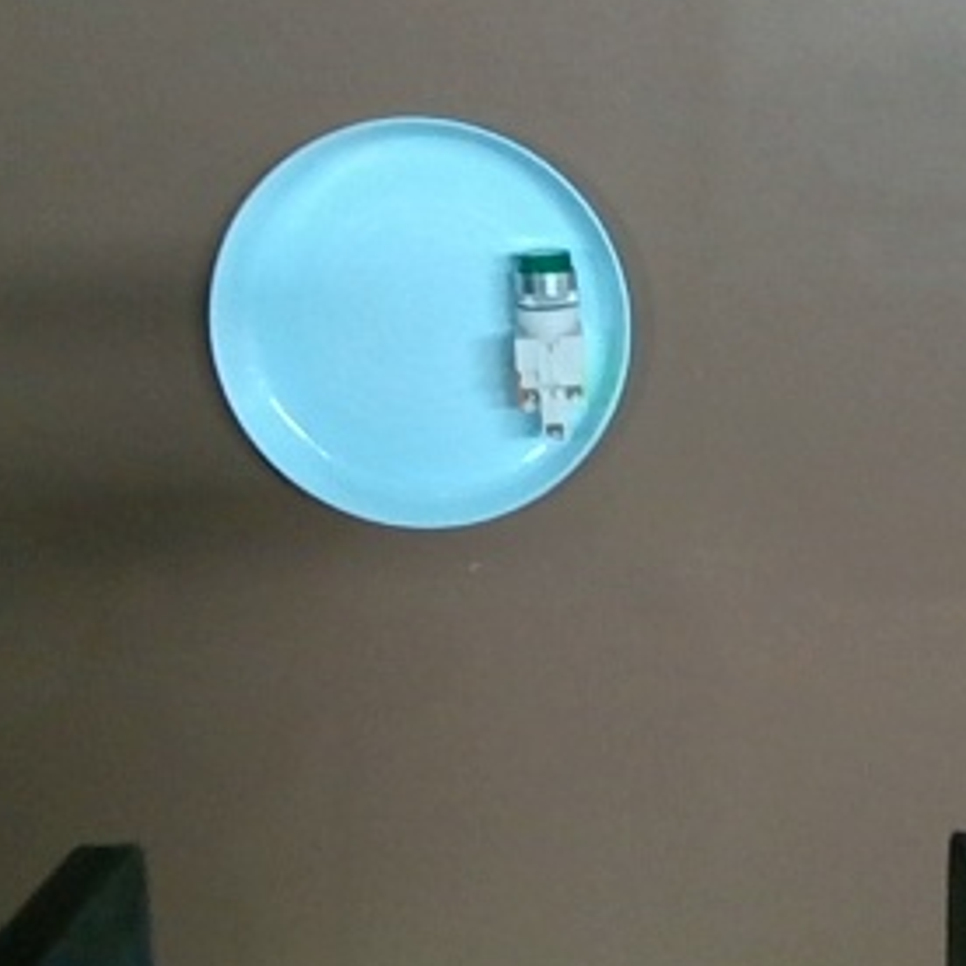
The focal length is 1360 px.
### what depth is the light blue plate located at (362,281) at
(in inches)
Roughly 23.8 inches from the viewpoint.

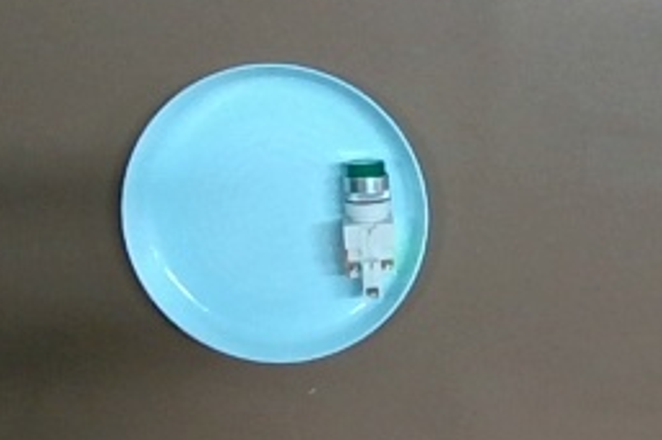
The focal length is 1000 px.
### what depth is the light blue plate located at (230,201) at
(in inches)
Roughly 24.1 inches from the viewpoint.

